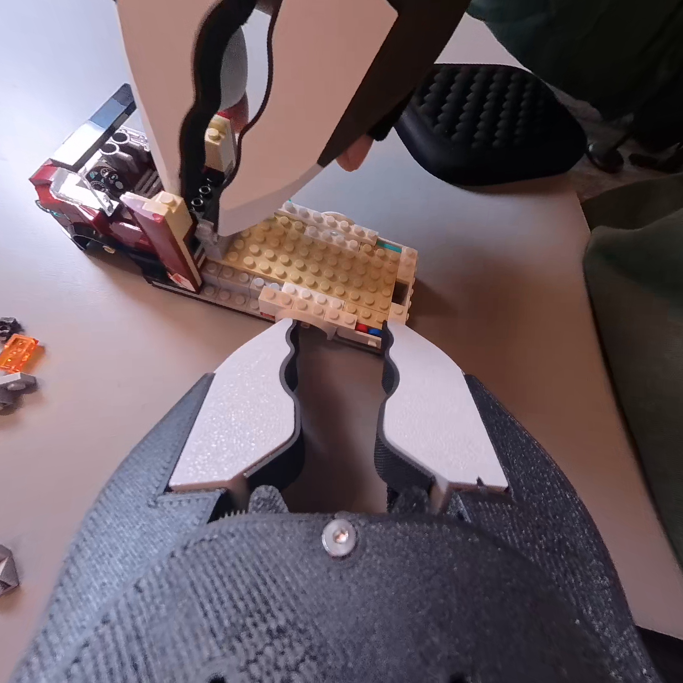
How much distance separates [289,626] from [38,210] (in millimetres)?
221

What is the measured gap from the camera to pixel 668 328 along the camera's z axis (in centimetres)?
15.9

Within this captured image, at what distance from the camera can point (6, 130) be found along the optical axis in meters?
0.167

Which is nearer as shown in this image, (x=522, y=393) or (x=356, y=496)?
(x=356, y=496)

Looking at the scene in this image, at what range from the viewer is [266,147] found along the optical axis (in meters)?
0.095

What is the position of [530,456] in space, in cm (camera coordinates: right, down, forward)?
(4.5, 2.7, 6.8)

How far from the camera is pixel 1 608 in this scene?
99 mm

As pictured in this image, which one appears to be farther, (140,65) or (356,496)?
(356,496)

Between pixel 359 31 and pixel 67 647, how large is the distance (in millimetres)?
138

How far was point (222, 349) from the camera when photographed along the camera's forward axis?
0.482ft

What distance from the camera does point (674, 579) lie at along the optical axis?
0.150 m

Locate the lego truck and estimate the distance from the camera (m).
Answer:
(310, 266), 0.150 m

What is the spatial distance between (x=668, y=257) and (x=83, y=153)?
0.957 ft

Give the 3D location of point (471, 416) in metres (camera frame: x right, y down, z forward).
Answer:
(0.036, 0.020, 0.078)

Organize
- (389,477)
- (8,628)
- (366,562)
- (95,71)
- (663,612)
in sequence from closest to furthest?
(366,562) < (389,477) < (8,628) < (663,612) < (95,71)

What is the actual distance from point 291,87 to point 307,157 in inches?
0.71

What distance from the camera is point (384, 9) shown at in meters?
0.073

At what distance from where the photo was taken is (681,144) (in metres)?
1.818
